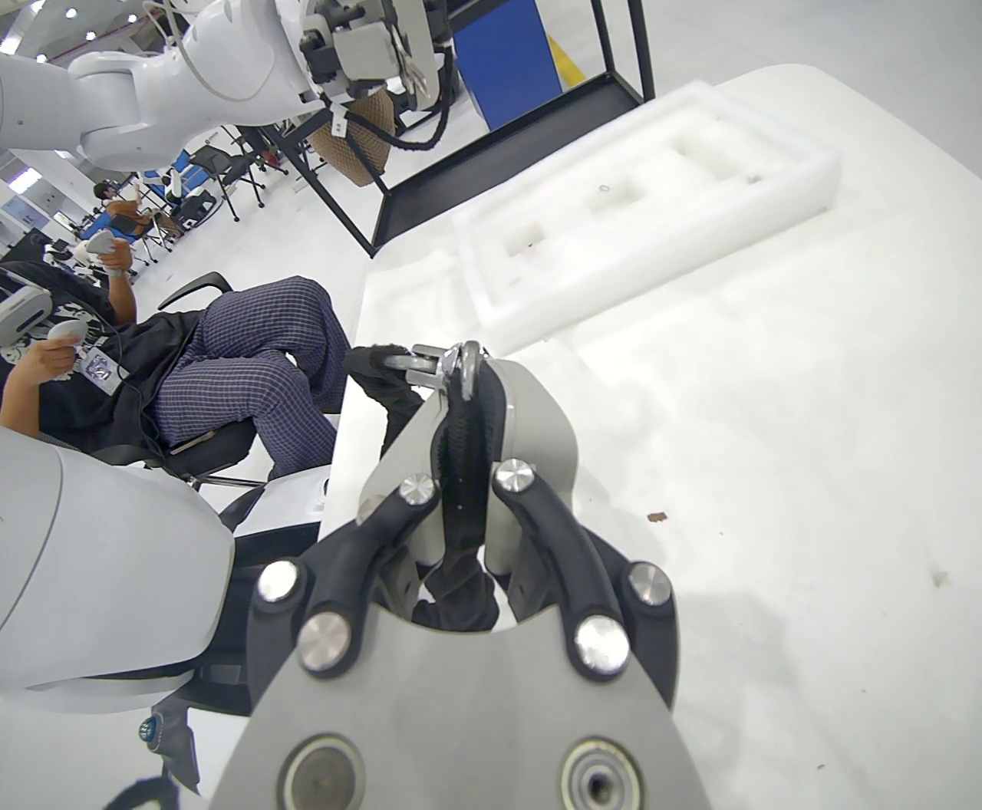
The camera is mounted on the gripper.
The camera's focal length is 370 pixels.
Sanity check: how long is the white foam tray really?
29.6 centimetres
